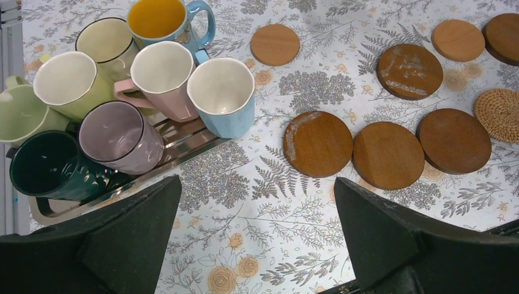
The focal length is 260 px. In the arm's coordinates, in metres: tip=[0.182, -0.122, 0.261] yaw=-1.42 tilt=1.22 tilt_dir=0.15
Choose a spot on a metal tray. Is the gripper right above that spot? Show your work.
Metal tray: pixel (183, 142)
Going straight down, the gripper lands at: (262, 220)
Offset right in the picture: about -0.128 m
Offset up in the picture: about 0.124 m
Picture right, in the arm's axes = (cos(yaw), sin(yaw)) = (cos(-1.42), sin(-1.42)) = (0.150, -0.989)
Picture up, in the arm's axes = (-sin(yaw), cos(yaw)) = (0.989, 0.150)
Move = offset right * picture right + offset up * picture up = -0.128 * (0.150, -0.989) + 0.124 * (0.989, 0.150) = (0.103, 0.145) m
New position = tip + move = (0.182, -0.122) + (0.103, 0.145) = (0.285, 0.023) m
Length of the move = sqrt(0.103^2 + 0.145^2) = 0.178 m
Lined up (within 0.02 m)? 0.178 >= 0.02, so no
